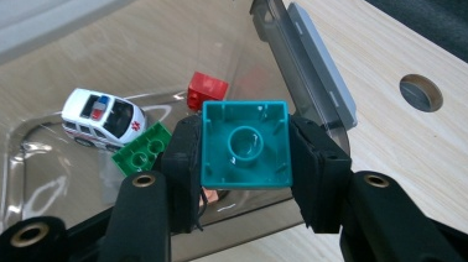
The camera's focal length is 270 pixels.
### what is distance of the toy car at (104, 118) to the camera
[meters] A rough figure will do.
0.21

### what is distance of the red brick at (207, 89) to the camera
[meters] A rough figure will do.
0.23

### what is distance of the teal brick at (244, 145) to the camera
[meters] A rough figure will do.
0.10

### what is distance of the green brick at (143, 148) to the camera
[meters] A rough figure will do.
0.22

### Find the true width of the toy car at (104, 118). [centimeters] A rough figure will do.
4

